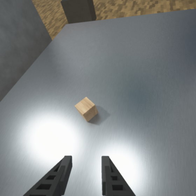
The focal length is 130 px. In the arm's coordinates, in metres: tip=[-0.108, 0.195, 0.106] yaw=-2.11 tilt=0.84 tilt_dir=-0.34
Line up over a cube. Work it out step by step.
Cube: at (86, 109)
Going straight down, the gripper lands at: (111, 181)
Error right in the image ≈ -0.047 m
Error up in the image ≈ 0.142 m
Image right, in the arm's axes = (cos(yaw), sin(yaw)) = (cos(-2.11), sin(-2.11)) = (-0.513, -0.858)
Image up, in the arm's axes = (-sin(yaw), cos(yaw)) = (0.858, -0.513)
Move = error right * image right + error up * image up = -0.047 * (-0.513, -0.858) + 0.142 * (0.858, -0.513) = (0.146, -0.033) m
Target = tip + move = (-0.108, 0.195) + (0.146, -0.033) = (0.038, 0.162) m
Distance to move = sqrt(0.146^2 + (-0.033)^2) = 0.150 m
Lined up before moving (within 0.02 m)? 0.150 >= 0.02, so no
